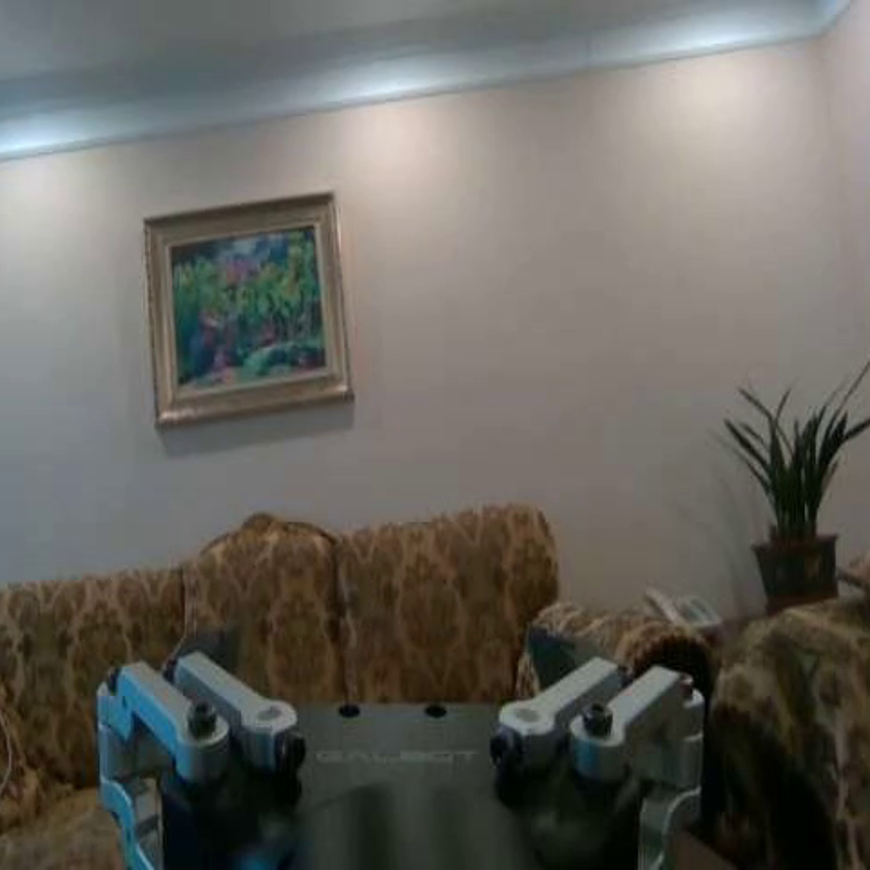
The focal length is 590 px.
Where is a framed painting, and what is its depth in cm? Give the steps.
Pixel: (249, 305)
Edge pixels: (150, 317), (343, 300)
Span in the image = sqrt((343 - 150)**2 + (317 - 300)**2) = 194 px
Real span ~ 77.2 cm
Depth = focal length * real span / span in the image = 590 * 77.2 / 194 = 234.8 cm
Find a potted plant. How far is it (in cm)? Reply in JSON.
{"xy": [800, 492], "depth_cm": 207.6}
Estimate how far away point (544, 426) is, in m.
2.339
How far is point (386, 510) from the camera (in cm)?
229.1
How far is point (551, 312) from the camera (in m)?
2.389
